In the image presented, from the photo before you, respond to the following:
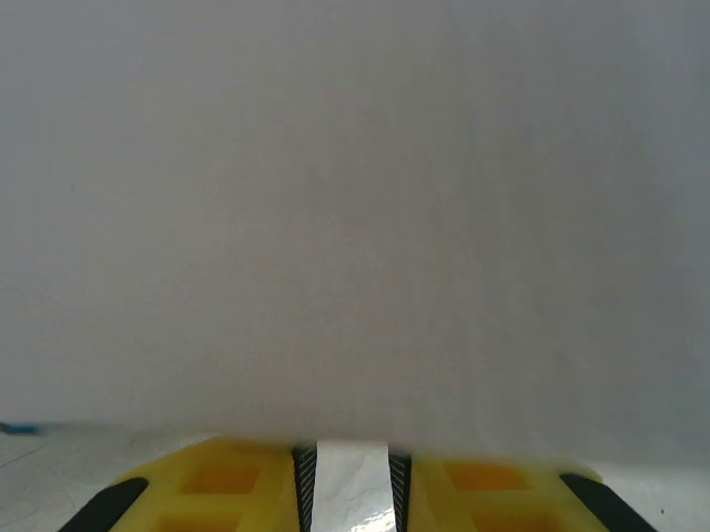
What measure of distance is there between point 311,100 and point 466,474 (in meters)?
0.137

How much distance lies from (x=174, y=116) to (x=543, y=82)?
15.8 cm

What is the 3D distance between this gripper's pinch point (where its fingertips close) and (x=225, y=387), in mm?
64

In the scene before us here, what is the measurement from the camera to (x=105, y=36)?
143 millimetres

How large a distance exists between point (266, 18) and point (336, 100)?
3.9 centimetres

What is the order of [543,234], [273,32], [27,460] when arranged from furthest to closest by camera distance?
[543,234]
[273,32]
[27,460]

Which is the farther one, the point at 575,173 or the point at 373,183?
the point at 575,173

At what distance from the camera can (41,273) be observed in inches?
5.15

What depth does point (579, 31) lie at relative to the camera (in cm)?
20.6

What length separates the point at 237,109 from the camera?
154 millimetres

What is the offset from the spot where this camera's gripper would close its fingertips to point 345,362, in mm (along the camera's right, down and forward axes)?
(-2, -2, 58)

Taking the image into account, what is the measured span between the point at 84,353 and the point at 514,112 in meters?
0.187

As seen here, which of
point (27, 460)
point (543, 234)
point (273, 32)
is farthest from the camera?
point (543, 234)

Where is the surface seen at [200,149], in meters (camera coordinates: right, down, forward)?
(-0.051, -0.041, 0.149)

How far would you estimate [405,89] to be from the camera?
17.3 cm

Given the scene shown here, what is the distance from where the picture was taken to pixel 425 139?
0.172 meters

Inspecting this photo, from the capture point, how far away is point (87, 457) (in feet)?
0.410

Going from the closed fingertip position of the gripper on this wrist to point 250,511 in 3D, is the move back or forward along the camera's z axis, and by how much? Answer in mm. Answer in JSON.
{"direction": "back", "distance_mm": 38}

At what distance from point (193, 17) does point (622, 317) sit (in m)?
0.210

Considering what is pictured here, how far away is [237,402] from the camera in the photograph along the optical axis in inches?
5.58

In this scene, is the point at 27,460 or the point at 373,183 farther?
the point at 373,183

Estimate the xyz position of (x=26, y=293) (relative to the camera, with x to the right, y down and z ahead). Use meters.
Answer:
(-0.096, 0.008, 0.129)

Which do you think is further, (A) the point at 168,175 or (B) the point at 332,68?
(B) the point at 332,68

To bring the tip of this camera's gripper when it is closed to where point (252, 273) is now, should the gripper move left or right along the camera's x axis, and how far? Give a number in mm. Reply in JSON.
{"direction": "left", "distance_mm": 34}

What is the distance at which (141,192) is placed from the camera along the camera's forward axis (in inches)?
5.59

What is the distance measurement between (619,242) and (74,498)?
225 mm

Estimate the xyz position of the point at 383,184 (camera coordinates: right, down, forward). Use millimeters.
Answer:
(13, -31, 164)
